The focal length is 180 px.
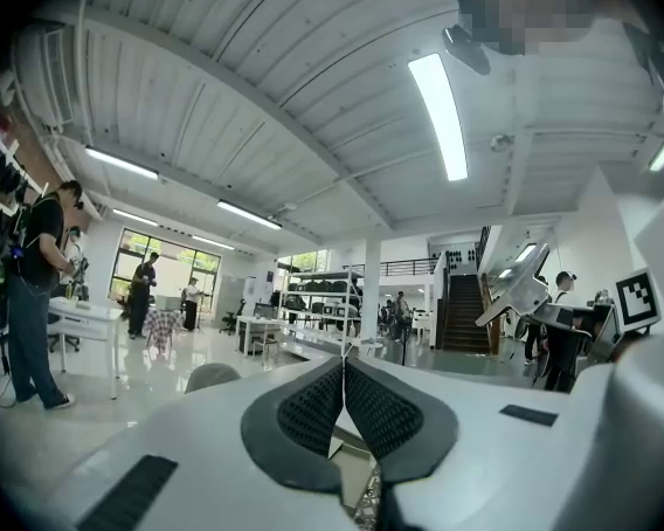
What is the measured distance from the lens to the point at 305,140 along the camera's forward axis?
153.8cm

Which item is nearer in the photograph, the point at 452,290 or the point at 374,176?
the point at 374,176

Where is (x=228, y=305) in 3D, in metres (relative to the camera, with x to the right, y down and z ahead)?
(-3.163, 1.215, 4.921)

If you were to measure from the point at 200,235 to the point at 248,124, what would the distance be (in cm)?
409.6

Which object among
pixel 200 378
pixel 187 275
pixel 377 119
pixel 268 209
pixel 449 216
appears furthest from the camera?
pixel 187 275

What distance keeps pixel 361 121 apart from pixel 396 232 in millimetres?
2119

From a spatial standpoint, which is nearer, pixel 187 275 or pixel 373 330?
pixel 373 330

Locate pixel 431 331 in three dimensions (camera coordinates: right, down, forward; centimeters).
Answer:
(247.4, 164.7, 384.2)

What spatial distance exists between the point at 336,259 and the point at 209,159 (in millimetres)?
5454

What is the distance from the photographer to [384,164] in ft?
5.613

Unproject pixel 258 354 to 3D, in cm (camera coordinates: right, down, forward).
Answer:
(-148.0, 178.5, 318.8)

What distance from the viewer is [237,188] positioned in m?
2.625

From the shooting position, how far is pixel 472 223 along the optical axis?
2311mm

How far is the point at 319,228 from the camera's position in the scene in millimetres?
3855

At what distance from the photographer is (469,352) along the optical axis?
10.404 feet

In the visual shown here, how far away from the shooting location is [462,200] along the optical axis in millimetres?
2228

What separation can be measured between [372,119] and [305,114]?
63.1cm

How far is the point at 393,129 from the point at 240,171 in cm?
205.8

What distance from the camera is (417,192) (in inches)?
89.98

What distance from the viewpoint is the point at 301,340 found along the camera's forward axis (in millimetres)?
4302

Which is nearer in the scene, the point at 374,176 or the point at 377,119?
the point at 377,119

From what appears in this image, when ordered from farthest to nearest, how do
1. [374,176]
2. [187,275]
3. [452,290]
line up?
[452,290]
[187,275]
[374,176]

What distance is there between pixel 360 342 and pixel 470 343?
10.457 feet
